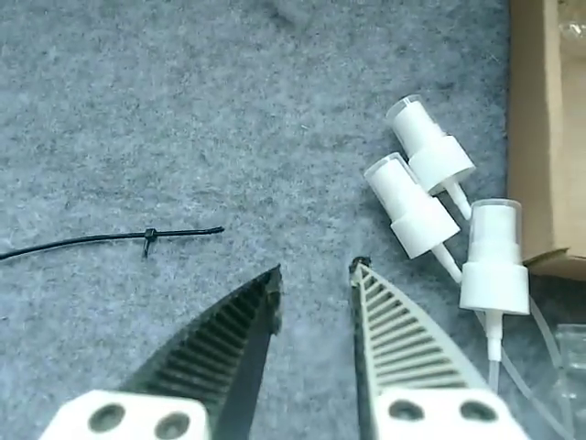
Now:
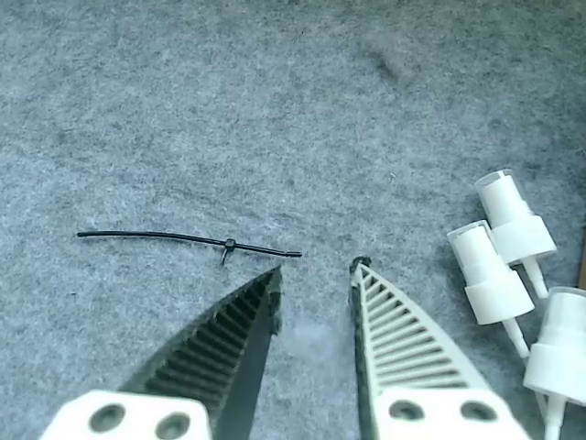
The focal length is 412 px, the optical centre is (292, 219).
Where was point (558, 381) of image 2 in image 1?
[492, 297]
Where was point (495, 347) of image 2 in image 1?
[433, 278]
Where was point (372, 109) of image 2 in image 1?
[273, 63]
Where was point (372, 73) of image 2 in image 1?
[267, 25]
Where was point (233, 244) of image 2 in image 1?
[154, 233]
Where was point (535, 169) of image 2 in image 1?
[448, 88]
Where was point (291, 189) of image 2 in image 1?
[204, 164]
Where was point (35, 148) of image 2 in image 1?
out of view
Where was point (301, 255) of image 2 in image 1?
[224, 229]
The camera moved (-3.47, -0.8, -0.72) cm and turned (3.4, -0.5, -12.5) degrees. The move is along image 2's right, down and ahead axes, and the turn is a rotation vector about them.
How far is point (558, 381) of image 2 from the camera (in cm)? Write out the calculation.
Same point in image 1: (492, 297)
Lens distortion: small
With the camera's turn undone = (492, 297) rotated by (-3.4, 0.5, 12.5) degrees = (475, 366)
Disparity in x = 475 − 558 = -83 px
Pixels from centre = 475 − 292 = 183 px
Depth = (focal length × move right − pixels from centre × move ahead) ÷ disparity = (412 × (-3.47) − 183 × (-0.72)) ÷ (-83) = (-1429.64 − (-131.76)) ÷ (-83) = -1297.88 ÷ (-83) = 15.6 cm
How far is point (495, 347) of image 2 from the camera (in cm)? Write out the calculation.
Same point in image 1: (433, 278)
Lens distortion: small
With the camera's turn undone = (433, 278) rotated by (-3.4, 0.5, 12.5) degrees = (420, 333)
Disparity in x = 420 − 495 = -75 px
Pixels from centre = 420 − 292 = 128 px
Depth = (focal length × move right − pixels from centre × move ahead) ÷ disparity = (412 × (-3.47) − 128 × (-0.72)) ÷ (-75) = (-1429.64 − (-92.16)) ÷ (-75) = -1337.48 ÷ (-75) = 17.8 cm
